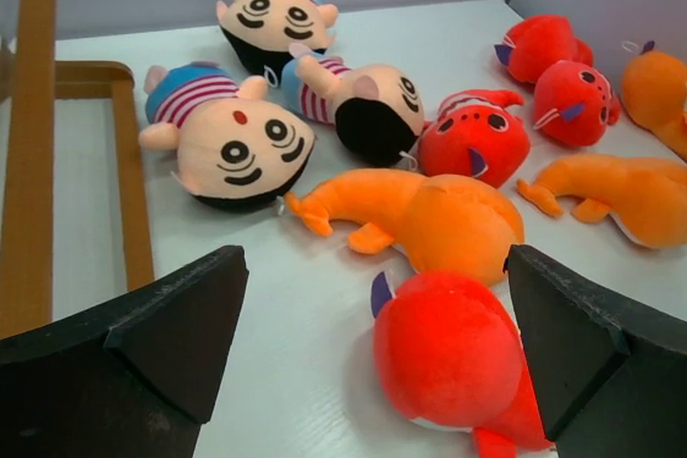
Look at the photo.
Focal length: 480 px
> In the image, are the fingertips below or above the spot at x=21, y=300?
In the image, the fingertips are above the spot at x=21, y=300.
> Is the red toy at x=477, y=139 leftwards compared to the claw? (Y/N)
N
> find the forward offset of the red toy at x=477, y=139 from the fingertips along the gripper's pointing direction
27.2 cm along the approach axis.
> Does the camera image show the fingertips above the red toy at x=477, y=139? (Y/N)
N.
